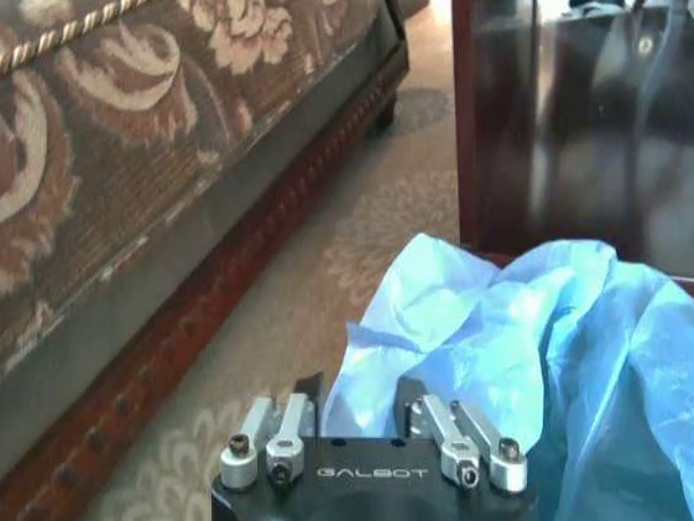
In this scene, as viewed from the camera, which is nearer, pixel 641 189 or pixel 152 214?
pixel 152 214

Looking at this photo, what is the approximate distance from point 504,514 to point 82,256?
0.398 m

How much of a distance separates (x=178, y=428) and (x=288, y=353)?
19.4 cm

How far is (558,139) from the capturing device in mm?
553

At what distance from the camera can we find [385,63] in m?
1.202

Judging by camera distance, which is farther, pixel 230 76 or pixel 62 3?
pixel 230 76

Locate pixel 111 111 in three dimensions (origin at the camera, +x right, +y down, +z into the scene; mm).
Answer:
(-239, -113, 401)

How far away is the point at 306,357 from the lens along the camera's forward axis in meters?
0.681

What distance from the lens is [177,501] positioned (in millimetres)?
539

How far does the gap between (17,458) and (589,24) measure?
747 millimetres

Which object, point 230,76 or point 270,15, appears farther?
point 270,15

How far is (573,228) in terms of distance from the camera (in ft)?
1.923

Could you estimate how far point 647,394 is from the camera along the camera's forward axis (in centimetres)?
21.3

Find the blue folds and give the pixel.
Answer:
[557, 366]

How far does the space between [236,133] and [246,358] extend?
1.010 feet

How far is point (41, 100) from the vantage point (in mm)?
352

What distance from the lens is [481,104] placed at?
1.889 feet

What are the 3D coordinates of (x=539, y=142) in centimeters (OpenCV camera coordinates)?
(26.9, -12.3, 56.5)
